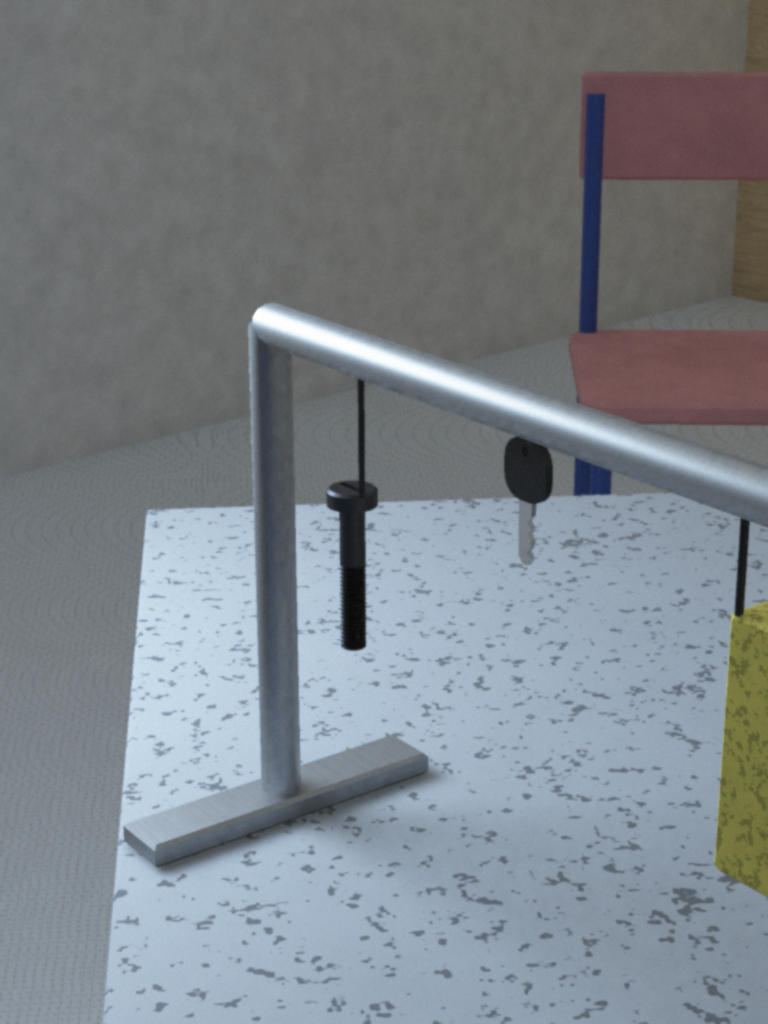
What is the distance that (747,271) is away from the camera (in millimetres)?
5092

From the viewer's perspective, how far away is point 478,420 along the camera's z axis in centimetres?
72.3

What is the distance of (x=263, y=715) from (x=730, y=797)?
30.3 cm

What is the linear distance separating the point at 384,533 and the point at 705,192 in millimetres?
3861

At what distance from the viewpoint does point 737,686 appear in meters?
0.644

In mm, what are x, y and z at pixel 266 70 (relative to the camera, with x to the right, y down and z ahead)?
(-243, -914, 3877)

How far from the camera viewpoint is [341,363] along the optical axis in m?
0.787

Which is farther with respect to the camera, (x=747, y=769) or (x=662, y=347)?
(x=662, y=347)

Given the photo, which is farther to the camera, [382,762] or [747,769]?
[382,762]

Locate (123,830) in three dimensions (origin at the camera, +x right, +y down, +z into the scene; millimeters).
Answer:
(-124, 151, 890)

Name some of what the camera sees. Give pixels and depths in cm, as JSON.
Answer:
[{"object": "bolt", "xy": [352, 557], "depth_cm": 82.5}]

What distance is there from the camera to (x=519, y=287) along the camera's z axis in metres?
4.562

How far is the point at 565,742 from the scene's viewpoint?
3.256 ft

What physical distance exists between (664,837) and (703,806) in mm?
39

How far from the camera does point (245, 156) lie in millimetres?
3895

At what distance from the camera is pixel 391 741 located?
0.968m

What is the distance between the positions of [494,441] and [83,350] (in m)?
0.862

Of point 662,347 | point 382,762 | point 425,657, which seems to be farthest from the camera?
point 662,347
